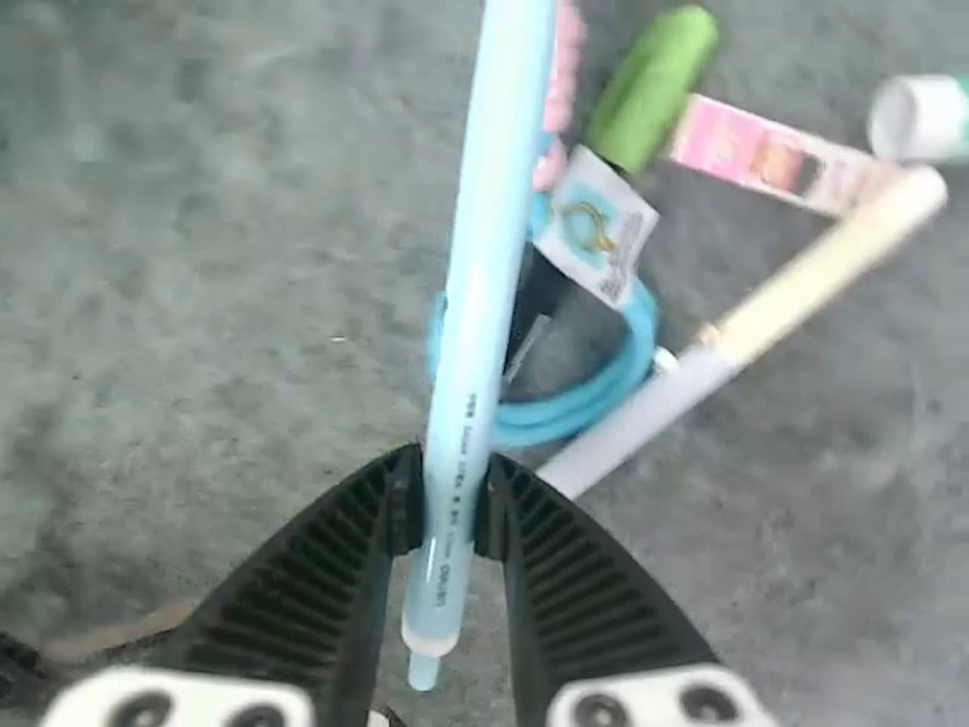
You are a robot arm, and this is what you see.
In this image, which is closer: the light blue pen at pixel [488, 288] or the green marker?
The light blue pen
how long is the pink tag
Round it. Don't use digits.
Five centimetres
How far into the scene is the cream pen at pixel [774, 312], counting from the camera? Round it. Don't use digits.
Seventeen centimetres
